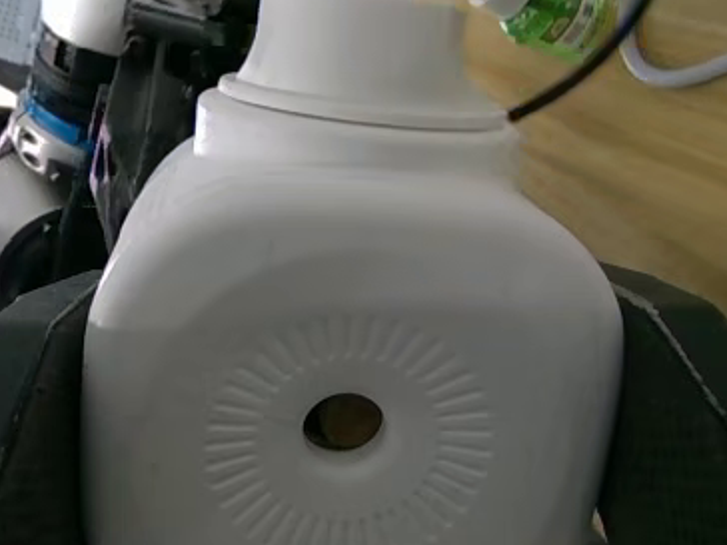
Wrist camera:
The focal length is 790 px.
How far away does the surface at 674,68 sit from the point where this was shot? A rough figure will do. Reply in plain English. -> Relative to the camera, the surface at 674,68 sits at a depth of 0.34 metres.
What distance separates the surface at 548,288 from the camera? A rough figure will do. Reply in plain English. -> The distance from the camera to the surface at 548,288 is 0.08 metres.
What's the z-distance of the surface at 426,478 from the camera? A rough figure will do. Reply in plain English. -> Looking through the camera, the surface at 426,478 is about 0.09 metres away.
What's the distance from my viewpoint to the surface at 640,350? A rough figure will do. Reply in plain English. -> The surface at 640,350 is at a depth of 0.08 metres.
What distance is the surface at 256,284 from the camera at? A rough figure will do. Reply in plain English. -> The camera is separated from the surface at 256,284 by 0.07 metres.
